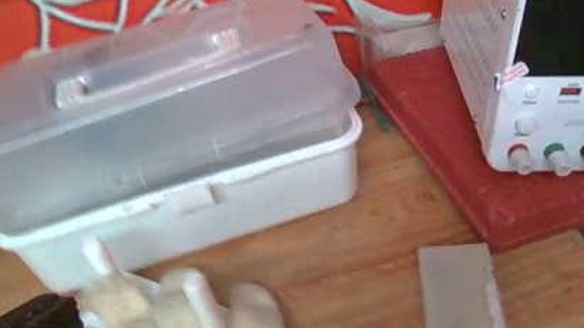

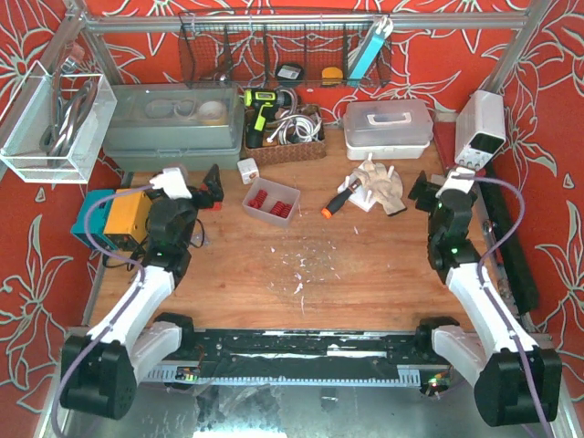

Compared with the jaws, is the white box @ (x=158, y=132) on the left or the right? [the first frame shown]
In the photo, the white box @ (x=158, y=132) is found to the left of the gripper.

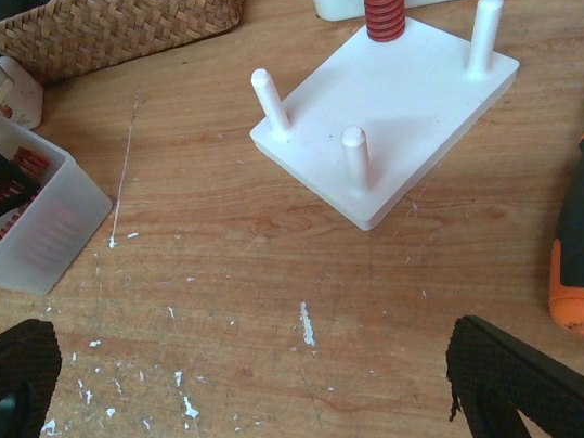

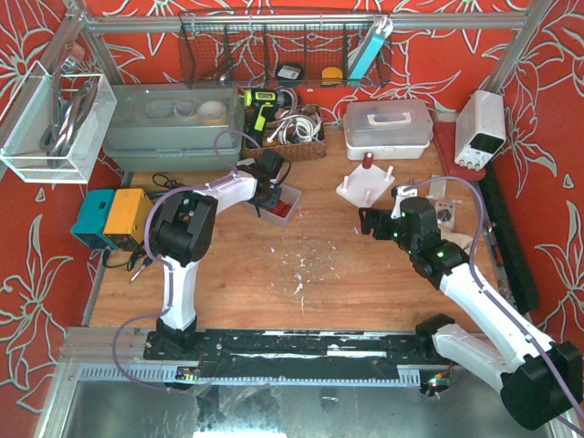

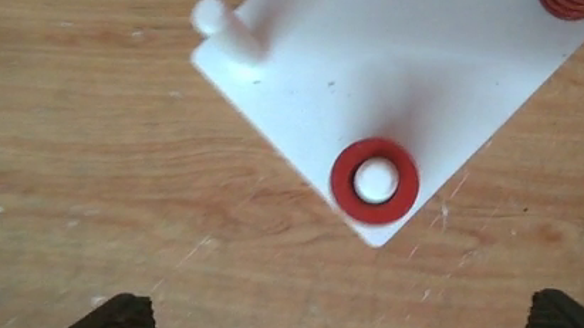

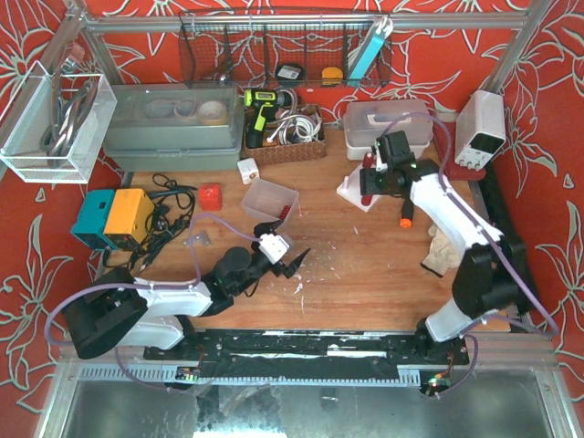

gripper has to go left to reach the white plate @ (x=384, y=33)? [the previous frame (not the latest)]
no

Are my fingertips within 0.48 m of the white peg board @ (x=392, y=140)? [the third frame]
yes

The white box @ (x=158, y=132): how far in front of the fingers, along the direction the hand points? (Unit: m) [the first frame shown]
Depth-wise, along the approach, the white box @ (x=158, y=132) lies in front of the fingers by 0.248 m.

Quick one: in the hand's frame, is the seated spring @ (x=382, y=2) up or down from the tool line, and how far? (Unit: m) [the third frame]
In the tool frame, the seated spring @ (x=382, y=2)'s up/down displacement from the approach line is 0.059 m up.

